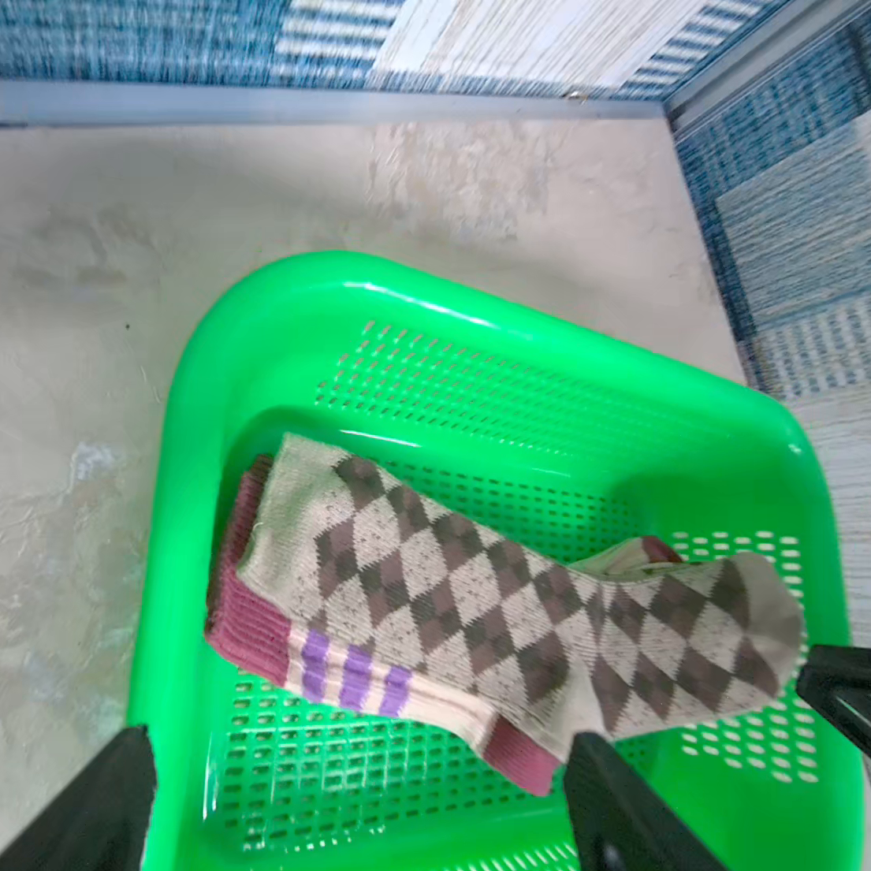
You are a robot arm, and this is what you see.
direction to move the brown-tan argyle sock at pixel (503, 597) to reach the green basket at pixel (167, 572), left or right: left
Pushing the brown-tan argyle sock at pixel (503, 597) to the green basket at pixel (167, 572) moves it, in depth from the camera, closer
